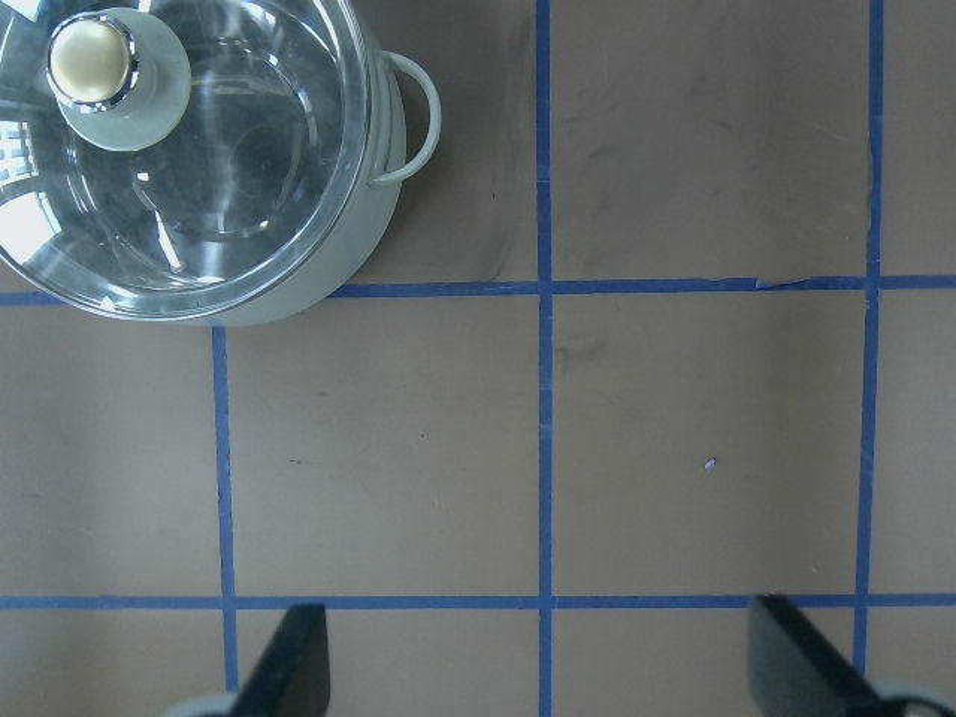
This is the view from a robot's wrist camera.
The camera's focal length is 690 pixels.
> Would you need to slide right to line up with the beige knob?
no
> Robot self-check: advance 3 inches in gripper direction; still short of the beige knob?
yes
